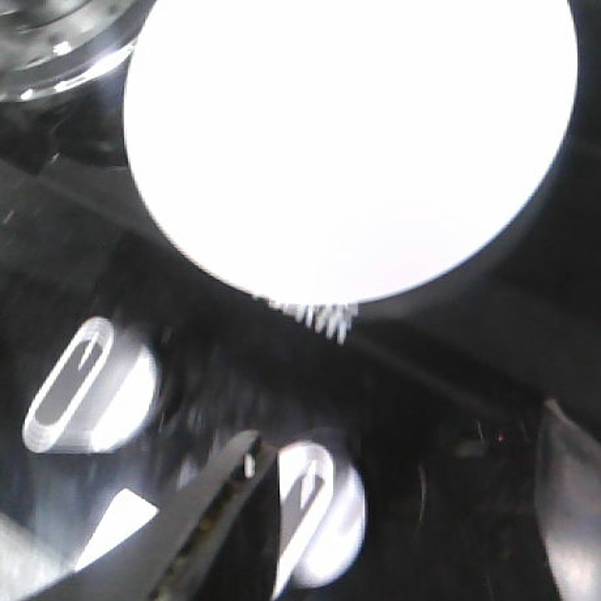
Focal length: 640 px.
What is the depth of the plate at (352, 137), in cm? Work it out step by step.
True size ≈ 17.0 cm
Edges: (128, 158), (555, 158)
Apparent size = 555 − 128 = 427 px
Depth = focal length × true size ÷ apparent size = 640 × 17.0 ÷ 427 = 25.5 cm
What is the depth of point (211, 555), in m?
0.081
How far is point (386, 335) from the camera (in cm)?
25.0
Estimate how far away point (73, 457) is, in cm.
26.4
